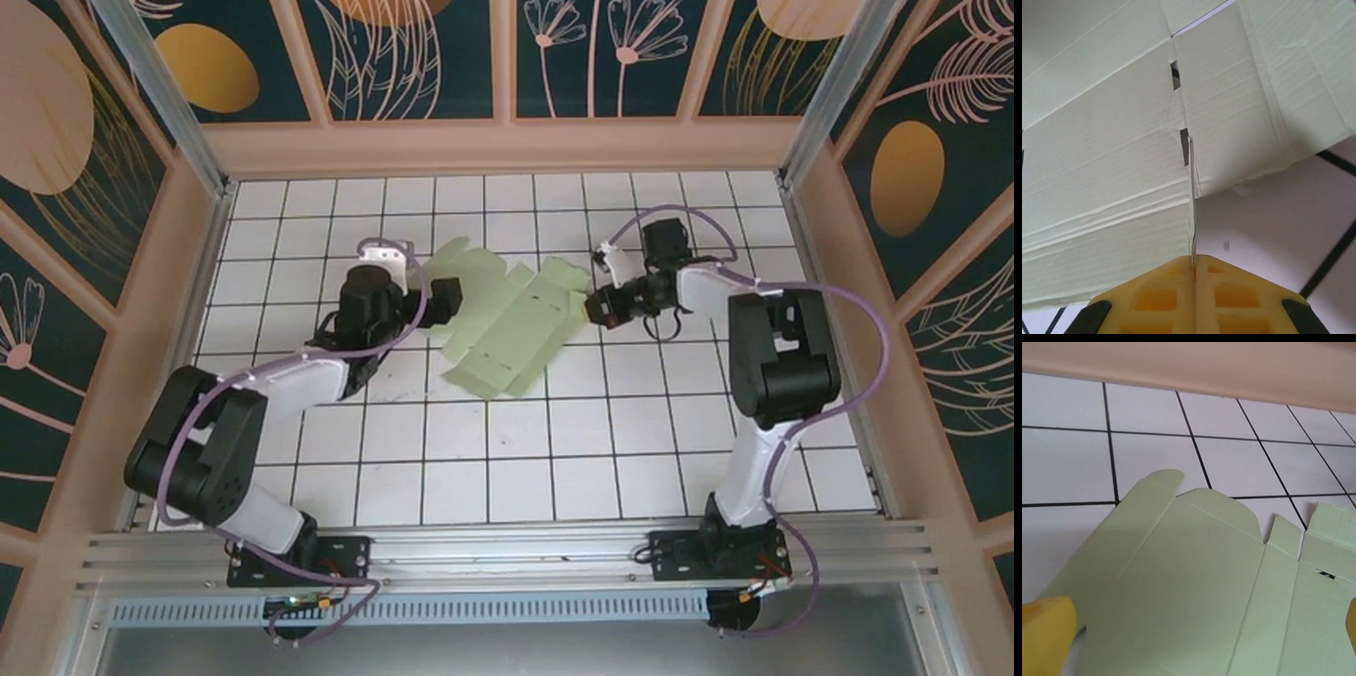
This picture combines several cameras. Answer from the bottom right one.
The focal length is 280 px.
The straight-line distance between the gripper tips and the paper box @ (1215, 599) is 14.1 centimeters.
